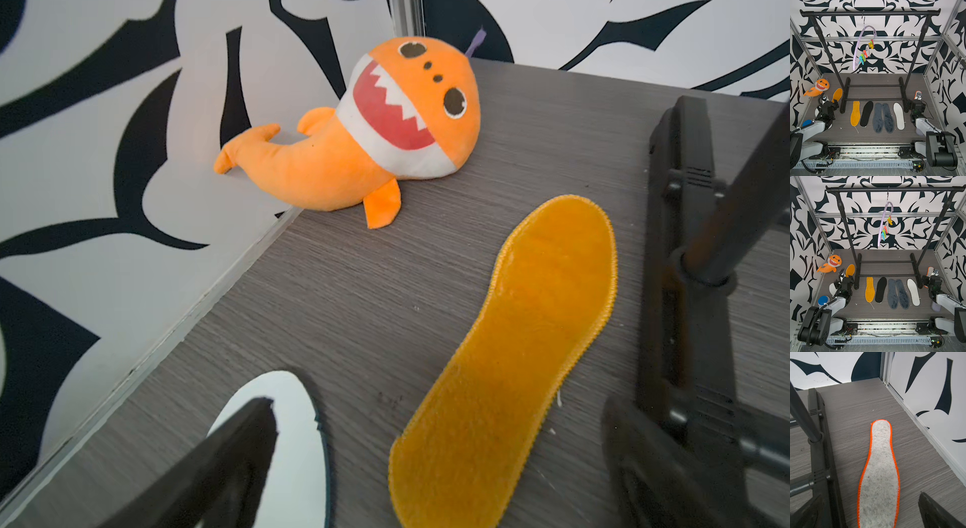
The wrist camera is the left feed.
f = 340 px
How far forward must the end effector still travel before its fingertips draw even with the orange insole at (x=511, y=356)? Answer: About 83 millimeters, forward only.
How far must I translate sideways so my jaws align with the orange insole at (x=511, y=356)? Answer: For the orange insole at (x=511, y=356): 49 millimeters to the right.
